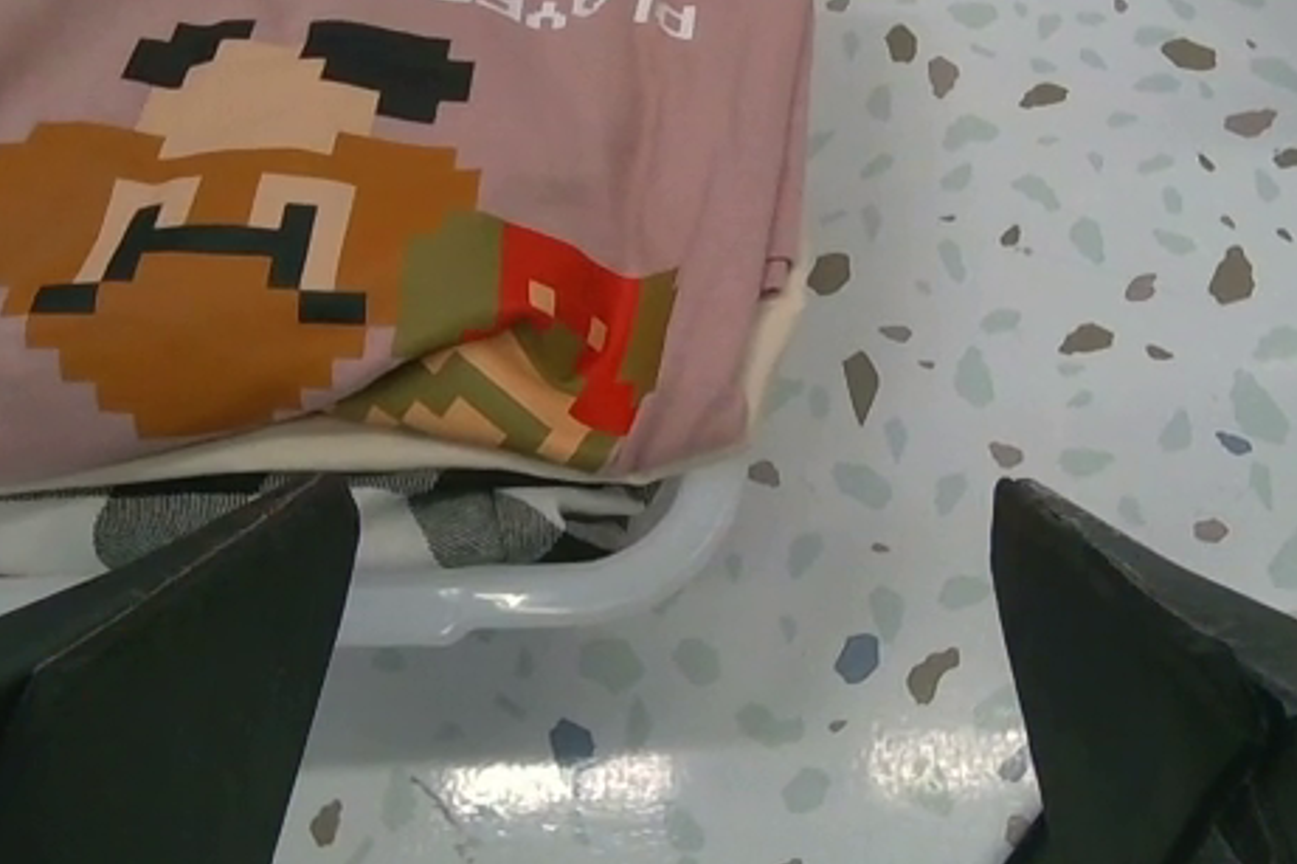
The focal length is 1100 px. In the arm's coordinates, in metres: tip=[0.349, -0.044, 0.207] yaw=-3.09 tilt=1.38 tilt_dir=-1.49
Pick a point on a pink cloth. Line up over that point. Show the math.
Pink cloth: at (170, 1)
Going straight down, the gripper lands at: (760, 758)
Offset right in the picture: about -0.134 m
Offset up in the picture: about 0.151 m
Picture right, in the arm's axes = (cos(yaw), sin(yaw)) = (cos(-3.09), sin(-3.09)) = (-0.999, -0.052)
Picture up, in the arm's axes = (-sin(yaw), cos(yaw)) = (0.052, -0.999)
Move = offset right * picture right + offset up * picture up = -0.134 * (-0.999, -0.052) + 0.151 * (0.052, -0.999) = (0.142, -0.144) m
Target = tip + move = (0.349, -0.044) + (0.142, -0.144) = (0.491, -0.188) m
Distance to move = sqrt(0.142^2 + (-0.144)^2) = 0.202 m
Already lined up (within 0.02 m)? 0.202 >= 0.02, so no
